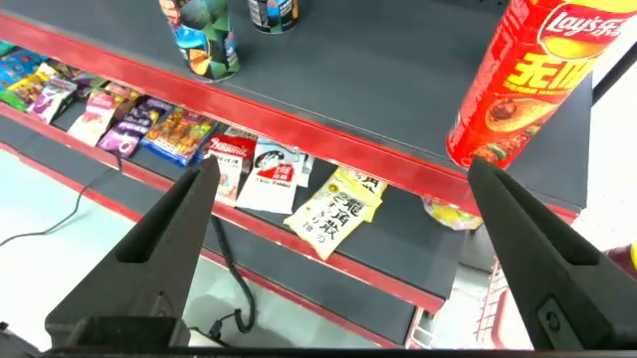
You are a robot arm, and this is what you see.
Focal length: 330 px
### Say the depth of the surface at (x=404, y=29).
45.9 cm

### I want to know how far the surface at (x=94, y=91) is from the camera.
95.6 cm

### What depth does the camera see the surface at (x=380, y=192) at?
77.1 cm

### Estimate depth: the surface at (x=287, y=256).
112.8 cm

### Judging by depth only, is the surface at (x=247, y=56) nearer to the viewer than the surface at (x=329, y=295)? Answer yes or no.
Yes

